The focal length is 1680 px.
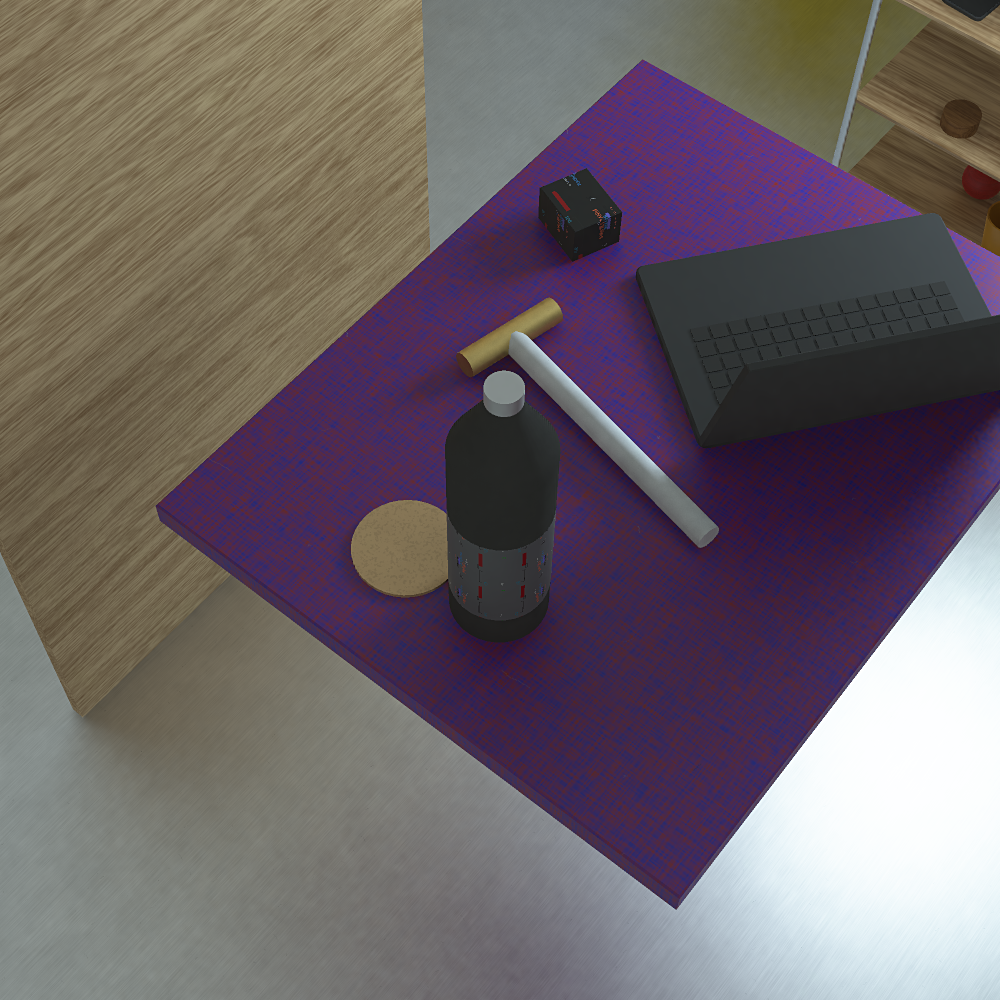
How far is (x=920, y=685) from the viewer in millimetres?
2407

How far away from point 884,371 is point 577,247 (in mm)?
362

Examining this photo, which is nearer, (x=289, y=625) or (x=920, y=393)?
(x=920, y=393)

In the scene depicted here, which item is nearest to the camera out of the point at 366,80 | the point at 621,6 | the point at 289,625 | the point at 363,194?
the point at 366,80

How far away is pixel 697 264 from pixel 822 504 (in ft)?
0.955

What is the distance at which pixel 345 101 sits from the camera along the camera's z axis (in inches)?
79.99

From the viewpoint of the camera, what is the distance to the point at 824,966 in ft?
7.172

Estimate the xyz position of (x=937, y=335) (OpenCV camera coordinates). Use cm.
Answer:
(36.1, -13.6, 138.7)

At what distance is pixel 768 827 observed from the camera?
7.506 ft

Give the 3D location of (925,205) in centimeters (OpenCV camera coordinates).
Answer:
(73.3, -50.8, 289.5)

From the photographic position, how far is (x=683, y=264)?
1667 millimetres

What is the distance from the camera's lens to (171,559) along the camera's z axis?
7.599 feet

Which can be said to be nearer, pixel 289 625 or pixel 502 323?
pixel 502 323

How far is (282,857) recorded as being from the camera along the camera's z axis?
2256 mm

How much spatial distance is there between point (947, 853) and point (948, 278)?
940 mm

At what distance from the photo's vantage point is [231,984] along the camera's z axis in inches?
85.17

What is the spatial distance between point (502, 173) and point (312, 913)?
134.9cm
